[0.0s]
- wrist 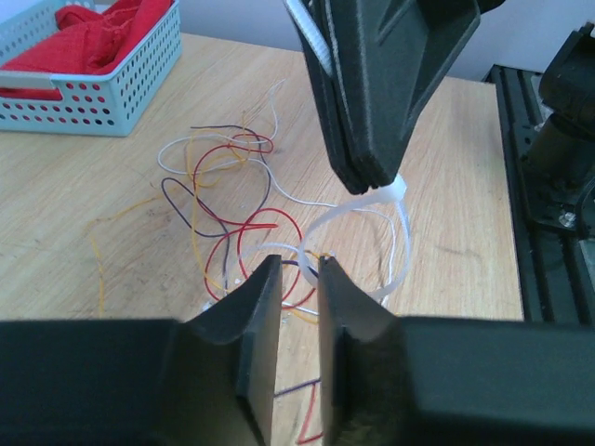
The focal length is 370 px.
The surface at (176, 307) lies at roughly 294 mm from the camera.
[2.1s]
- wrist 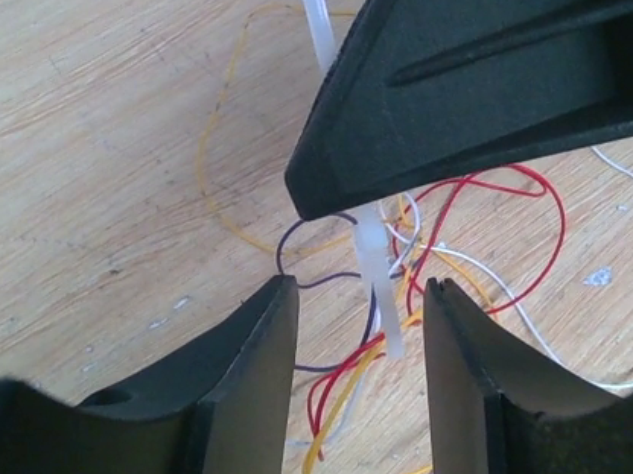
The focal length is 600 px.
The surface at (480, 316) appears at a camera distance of 110 mm.
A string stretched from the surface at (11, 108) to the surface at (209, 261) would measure 167 mm.
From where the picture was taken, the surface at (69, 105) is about 374 mm away.
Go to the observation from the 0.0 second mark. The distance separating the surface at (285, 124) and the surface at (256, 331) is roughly 446 mm.
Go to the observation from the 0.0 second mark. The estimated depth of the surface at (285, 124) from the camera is 490 mm.
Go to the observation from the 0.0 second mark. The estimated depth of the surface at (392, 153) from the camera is 91 mm.
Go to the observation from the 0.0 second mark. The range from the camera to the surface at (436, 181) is 418 mm.
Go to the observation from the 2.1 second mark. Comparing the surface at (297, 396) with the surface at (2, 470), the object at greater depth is the surface at (297, 396).
